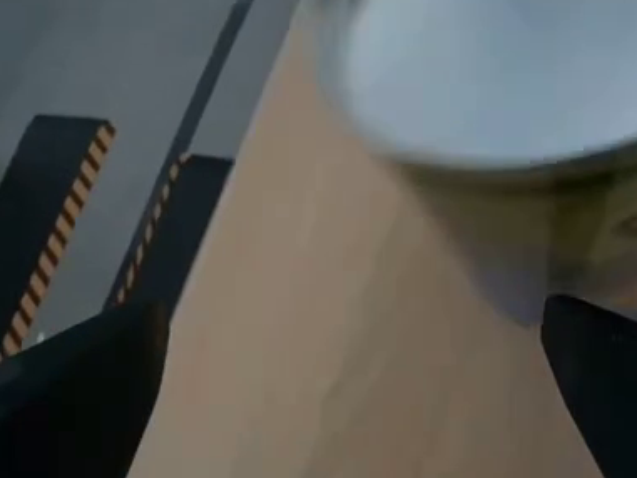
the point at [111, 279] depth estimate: 59.0 in
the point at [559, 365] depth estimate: 4.1 in
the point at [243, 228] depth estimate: 7.9 in
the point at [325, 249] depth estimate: 7.1 in
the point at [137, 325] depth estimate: 3.5 in
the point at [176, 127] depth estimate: 63.9 in
